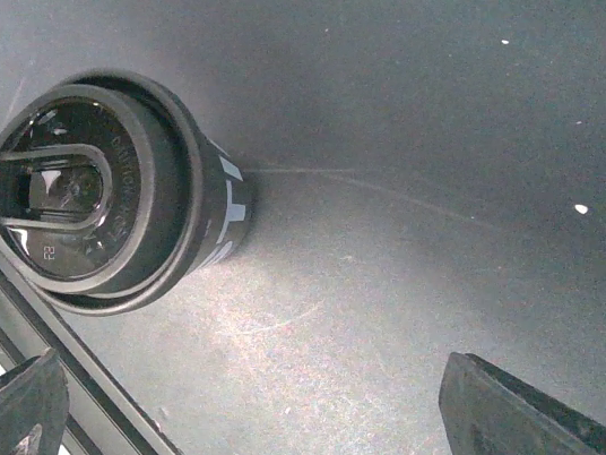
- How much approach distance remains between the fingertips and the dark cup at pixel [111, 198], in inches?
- It's 2.3in.
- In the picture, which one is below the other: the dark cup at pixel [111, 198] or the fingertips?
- The fingertips appear below the dark cup at pixel [111, 198] in the picture.
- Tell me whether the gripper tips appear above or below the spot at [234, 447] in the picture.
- The gripper tips appear above the spot at [234, 447] in the picture.
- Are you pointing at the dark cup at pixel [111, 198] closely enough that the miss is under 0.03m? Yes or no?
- No.
